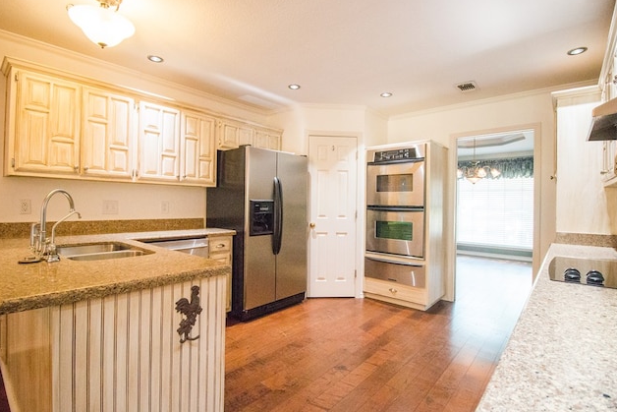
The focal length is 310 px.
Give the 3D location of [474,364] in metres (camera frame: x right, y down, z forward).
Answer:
(1.25, 1.20, 2.35)

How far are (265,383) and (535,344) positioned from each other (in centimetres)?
177

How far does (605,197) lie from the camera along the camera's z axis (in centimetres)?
220

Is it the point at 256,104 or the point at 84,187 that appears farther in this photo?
the point at 256,104

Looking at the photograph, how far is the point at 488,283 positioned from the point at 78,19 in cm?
561

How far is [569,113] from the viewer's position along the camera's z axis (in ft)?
7.63

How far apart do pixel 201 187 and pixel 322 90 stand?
5.78ft

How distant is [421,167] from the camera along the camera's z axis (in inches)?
136

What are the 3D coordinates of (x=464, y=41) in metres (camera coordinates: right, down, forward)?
(1.19, -1.25, 2.35)

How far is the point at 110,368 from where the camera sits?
1.13 metres

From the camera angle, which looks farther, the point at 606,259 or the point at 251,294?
the point at 251,294

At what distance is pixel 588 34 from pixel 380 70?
150 centimetres

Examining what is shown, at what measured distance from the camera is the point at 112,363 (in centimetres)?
113

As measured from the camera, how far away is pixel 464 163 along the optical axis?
25.2ft

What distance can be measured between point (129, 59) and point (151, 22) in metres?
0.76

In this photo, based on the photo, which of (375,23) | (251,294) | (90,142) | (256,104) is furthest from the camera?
(256,104)

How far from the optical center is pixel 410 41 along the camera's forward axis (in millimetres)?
2378

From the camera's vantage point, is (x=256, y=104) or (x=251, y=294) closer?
(x=251, y=294)

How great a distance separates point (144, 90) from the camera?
3.06 metres

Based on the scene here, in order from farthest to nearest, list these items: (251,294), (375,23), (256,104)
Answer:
(256,104) > (251,294) > (375,23)

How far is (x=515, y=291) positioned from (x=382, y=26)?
4085 mm

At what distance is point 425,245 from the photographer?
3.45 metres

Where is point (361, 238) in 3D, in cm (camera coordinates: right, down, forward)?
(67, 41, 396)
